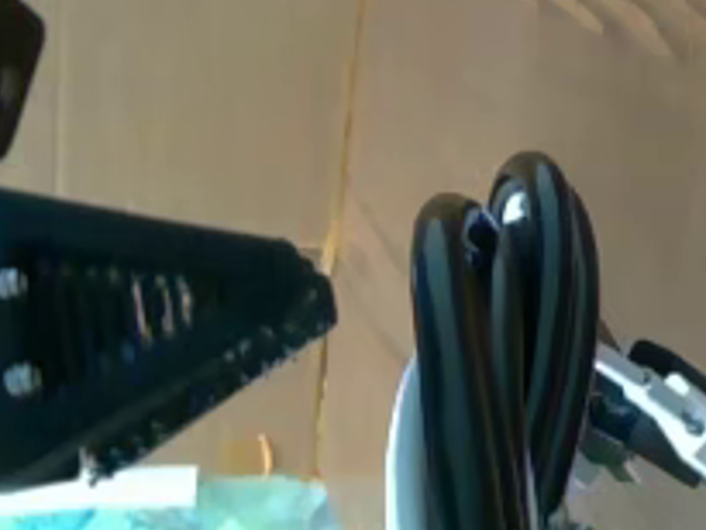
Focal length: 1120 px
What's the as-the-crow-flies distance from the surface at 74,60 to the surface at 518,345? Tell me briefly.
Close to 0.796 metres.

Work out how far the surface at 1,290 is from the camera's viewpoint. Tell me briefly.
0.240 metres.

Along the viewing direction, how far away is the surface at 538,418? Answer in a sentence.
It's 0.100 metres away.

what is distance between the surface at 693,173 and the surface at 538,418
Answer in a sentence.
It comes to 0.280 metres.

Camera-to-surface at 693,173 range? Tell me briefly.
About 0.360 metres.

What's the z-distance of the surface at 91,163 from the camera? Answer in a sentence.
I'd say 0.882 metres.

Given the surface at 74,60 and the surface at 518,345, return the one closer to the camera. Tell me briefly.
The surface at 518,345, by the look of it.

The surface at 490,270 is less than 0.06 metres from camera, true? Return a boolean.
False

